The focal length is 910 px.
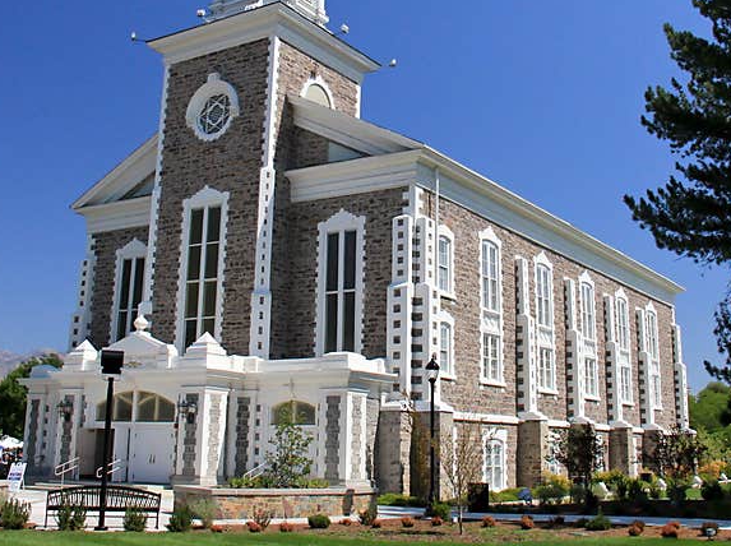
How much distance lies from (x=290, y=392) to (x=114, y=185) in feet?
48.8

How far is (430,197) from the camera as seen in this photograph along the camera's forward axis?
3010cm

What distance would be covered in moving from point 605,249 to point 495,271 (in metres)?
12.6

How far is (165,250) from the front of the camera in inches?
1301

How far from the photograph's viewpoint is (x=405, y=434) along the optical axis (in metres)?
27.2

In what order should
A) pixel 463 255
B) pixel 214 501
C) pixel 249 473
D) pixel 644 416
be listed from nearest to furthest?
pixel 214 501 → pixel 249 473 → pixel 463 255 → pixel 644 416

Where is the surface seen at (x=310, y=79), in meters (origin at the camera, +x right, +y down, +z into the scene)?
(-2.00, -7.04, 33.06)

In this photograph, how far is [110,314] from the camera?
3593 cm

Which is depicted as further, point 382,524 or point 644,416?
point 644,416

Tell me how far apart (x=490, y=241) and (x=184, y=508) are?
19075mm

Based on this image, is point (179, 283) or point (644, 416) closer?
point (179, 283)

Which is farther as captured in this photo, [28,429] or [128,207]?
[128,207]

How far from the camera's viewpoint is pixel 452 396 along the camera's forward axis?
2966cm

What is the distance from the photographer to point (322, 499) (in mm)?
21385

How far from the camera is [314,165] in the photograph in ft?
104

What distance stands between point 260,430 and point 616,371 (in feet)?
70.6

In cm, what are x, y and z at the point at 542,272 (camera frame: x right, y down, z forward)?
(749, -3, 3831)

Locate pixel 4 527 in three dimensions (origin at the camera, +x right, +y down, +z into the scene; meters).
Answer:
(-6.13, 4.31, 15.99)

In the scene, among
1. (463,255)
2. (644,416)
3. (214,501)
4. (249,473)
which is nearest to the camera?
(214,501)

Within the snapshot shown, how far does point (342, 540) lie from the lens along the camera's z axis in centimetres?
1549

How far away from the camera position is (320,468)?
26042mm

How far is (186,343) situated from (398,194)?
356 inches

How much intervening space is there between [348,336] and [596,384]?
16.4 m
